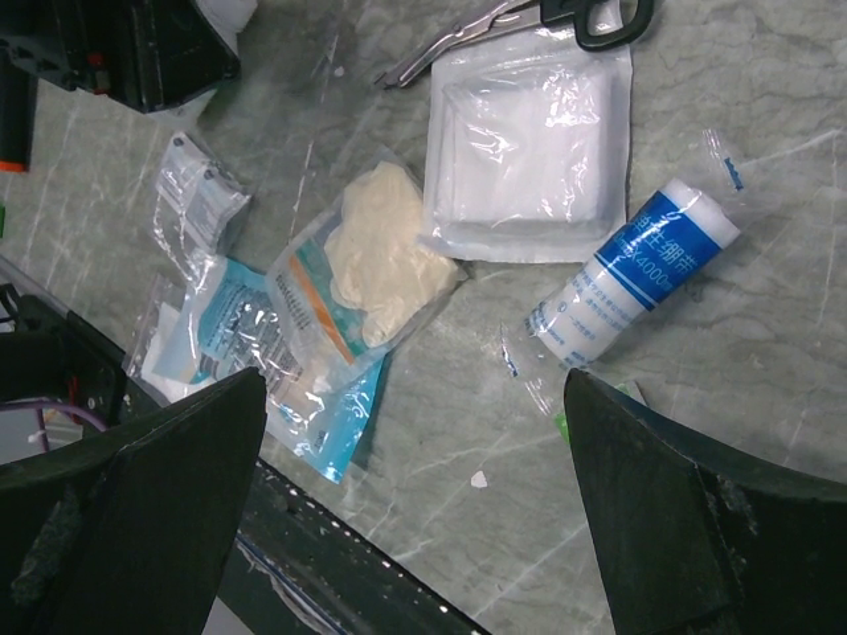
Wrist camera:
Query: Find the left/right offset of the gauze pack at (530, 146) relative to the tips of the gripper.
Result: 4.6 cm right
Query: How distant is the blue-and-white bandage roll from the gripper fingertips?
Result: 9.7 cm
Query: Could you estimate how far the glove pack at (377, 258) is from the fingertips of the gripper?
Result: 14.5 cm
